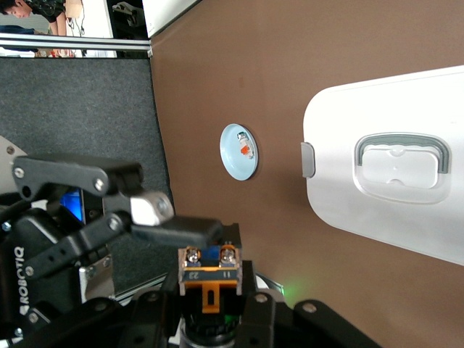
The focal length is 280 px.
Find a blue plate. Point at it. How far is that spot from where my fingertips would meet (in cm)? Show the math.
Where the fingertips would meet: at (215, 277), depth ≈ 16.4 cm
Blue plate: at (241, 167), depth ≈ 91.8 cm
Forward = object depth − fingertip depth = 91.8 − 16.4 = 75.4 cm
Right of the fingertips ≈ 3.5 cm
Down from the fingertips ≈ -8.6 cm
Total distance = √(forward² + right² + down²) = √(75.4² + 3.5² + (-8.6)²) = 76.0 cm
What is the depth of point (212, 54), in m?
0.936
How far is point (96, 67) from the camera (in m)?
1.266
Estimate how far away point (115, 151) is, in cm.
135.5
